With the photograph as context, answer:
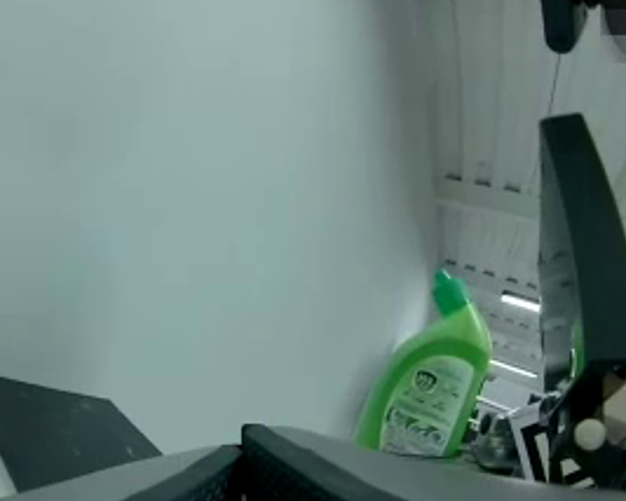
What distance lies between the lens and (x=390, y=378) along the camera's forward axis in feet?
0.971

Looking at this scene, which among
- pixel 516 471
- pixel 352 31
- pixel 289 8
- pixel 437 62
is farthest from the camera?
pixel 437 62

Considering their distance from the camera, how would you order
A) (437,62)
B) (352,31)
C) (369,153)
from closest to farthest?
(352,31), (369,153), (437,62)

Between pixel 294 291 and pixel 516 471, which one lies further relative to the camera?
pixel 294 291

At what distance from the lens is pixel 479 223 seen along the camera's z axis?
325.1 centimetres

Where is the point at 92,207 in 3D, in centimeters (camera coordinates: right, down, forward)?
(-35.1, -7.3, 49.8)

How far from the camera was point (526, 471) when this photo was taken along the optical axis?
21.4cm

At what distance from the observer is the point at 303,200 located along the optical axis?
1.089 metres

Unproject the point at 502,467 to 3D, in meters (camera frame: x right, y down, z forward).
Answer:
(0.146, 0.157, 0.232)

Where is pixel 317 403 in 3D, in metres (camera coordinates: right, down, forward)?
(0.042, 0.791, 1.759)

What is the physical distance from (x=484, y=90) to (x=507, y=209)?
1025mm

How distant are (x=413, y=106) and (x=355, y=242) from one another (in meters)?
0.873

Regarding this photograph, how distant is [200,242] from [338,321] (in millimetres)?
1056

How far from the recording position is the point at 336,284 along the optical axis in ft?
4.957

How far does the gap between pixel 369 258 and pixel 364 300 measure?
0.263m

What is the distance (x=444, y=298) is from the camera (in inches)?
13.00

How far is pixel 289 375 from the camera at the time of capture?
1.340 meters

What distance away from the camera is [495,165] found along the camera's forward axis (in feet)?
8.183

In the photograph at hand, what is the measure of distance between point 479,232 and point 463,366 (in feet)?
11.293

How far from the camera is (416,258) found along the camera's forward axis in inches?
112.50

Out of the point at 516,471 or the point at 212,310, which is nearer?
the point at 516,471

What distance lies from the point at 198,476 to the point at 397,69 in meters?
1.752

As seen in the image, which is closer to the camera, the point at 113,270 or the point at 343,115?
the point at 113,270
